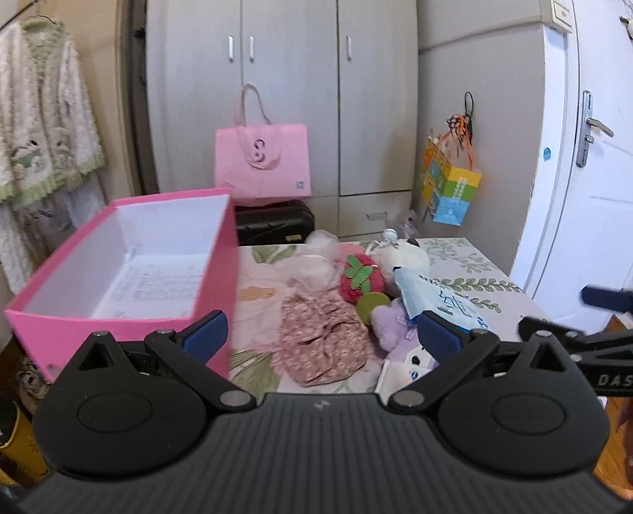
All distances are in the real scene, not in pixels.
- How far does the point at (357, 189) sit from the point at (451, 14)?
- Around 82.3 cm.
- In the actual world, the point at (452, 182) is how far from the point at (307, 359)?
- Around 72.4 cm.
- Does the point at (357, 189) or the point at (233, 353) sit farther from the camera?
- The point at (357, 189).
- Is the point at (385, 49) more distant from the camera than 70 cm?
- Yes.
